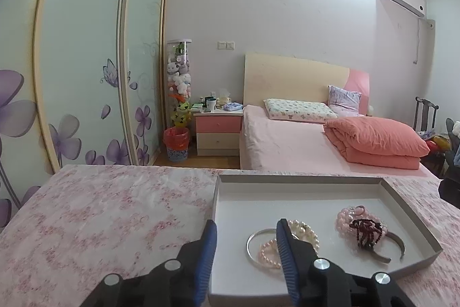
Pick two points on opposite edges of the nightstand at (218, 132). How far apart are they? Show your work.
Physical span ≈ 46.0 cm
Opposite edges: (218, 109), (218, 155)
Span in pixels = 155 − 109 = 46 px
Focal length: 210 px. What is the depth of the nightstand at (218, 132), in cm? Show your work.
Distance from the camera = focal length × physical span / span in pixels = 210 × 46.0 / 46 = 210.0 cm
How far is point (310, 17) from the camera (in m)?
1.701
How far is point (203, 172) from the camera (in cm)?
40.5
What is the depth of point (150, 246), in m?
0.239
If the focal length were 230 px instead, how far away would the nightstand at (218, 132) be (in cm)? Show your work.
Distance from the camera = focal length × physical span / span in pixels = 230 × 46.0 / 46 = 230.0 cm
